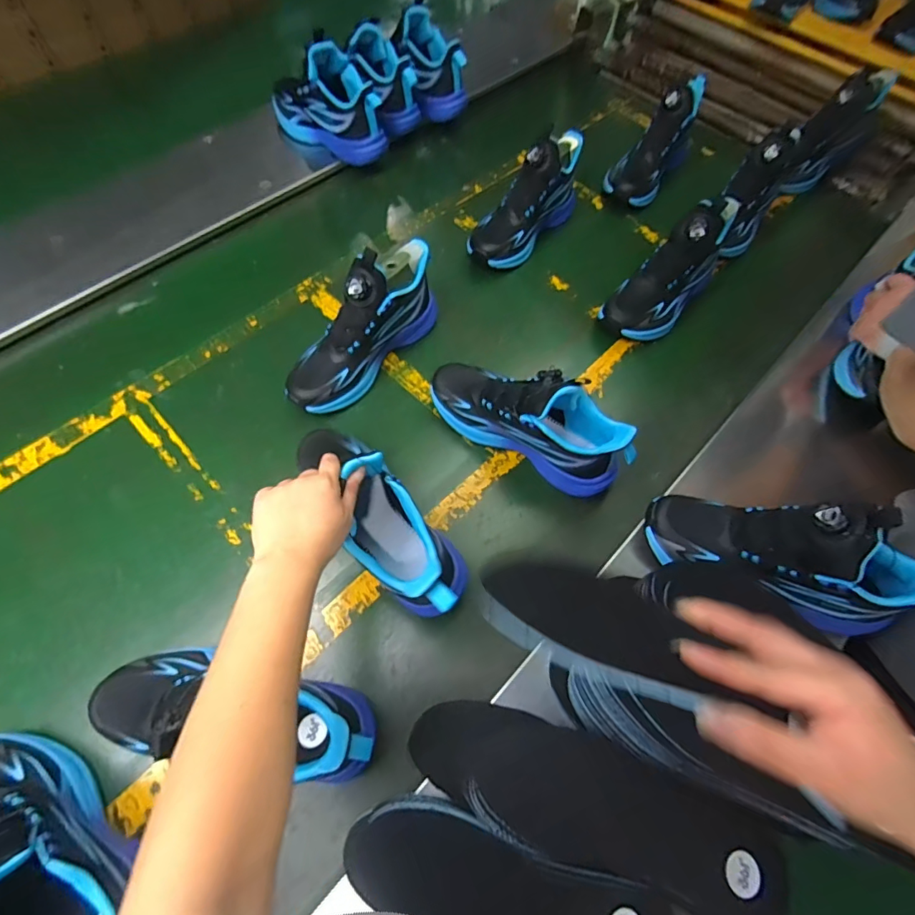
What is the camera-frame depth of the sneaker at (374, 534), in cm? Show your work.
Edge pixels: (309, 432), (449, 611)
True span across the line of sight ≈ 23.2 cm
Apparent span = sqrt((449 - 309)^2 + (611 - 432)^2) = 227 px
Focal length ≈ 480 px
Depth = focal length * true span / apparent span = 480 * 23.2 / 227 = 49.1 cm
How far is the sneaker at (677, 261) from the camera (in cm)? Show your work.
Edge pixels: (739, 204), (618, 336)
True span across the line of sight ≈ 26.1 cm
Apparent span = sqrt((739 - 618)^2 + (336 - 204)^2) = 179 px
Depth = focal length * true span / apparent span = 480 * 26.1 / 179 = 70.0 cm
